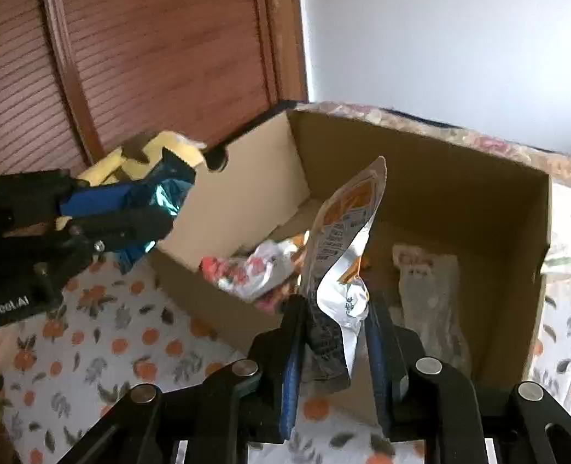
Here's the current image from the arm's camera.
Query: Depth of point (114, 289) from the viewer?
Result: around 37.7cm
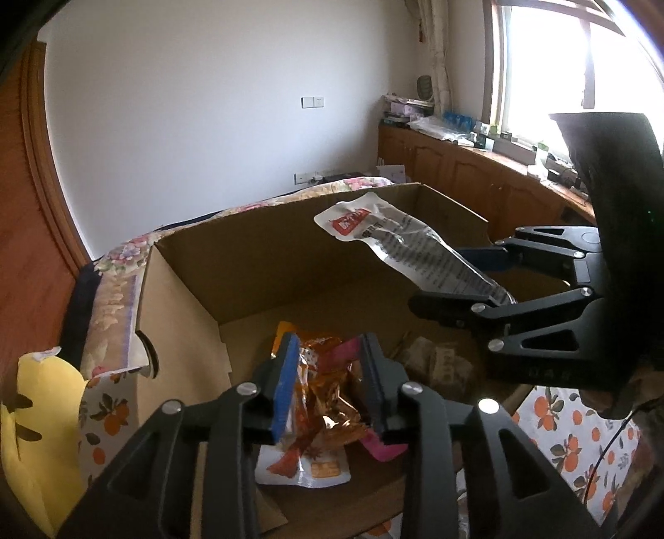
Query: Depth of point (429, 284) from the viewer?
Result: around 15.1cm
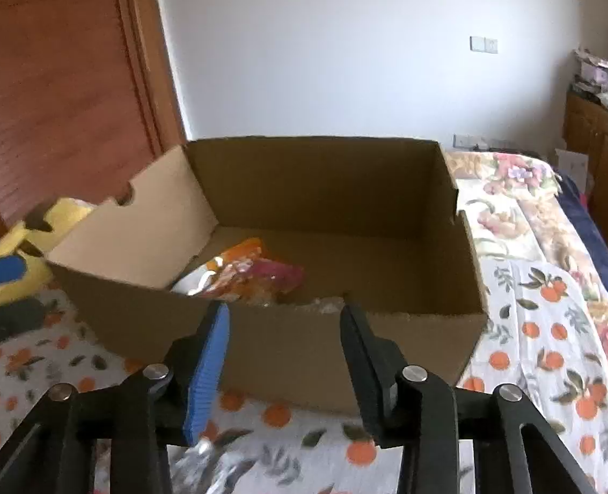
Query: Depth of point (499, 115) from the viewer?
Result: around 160.8cm
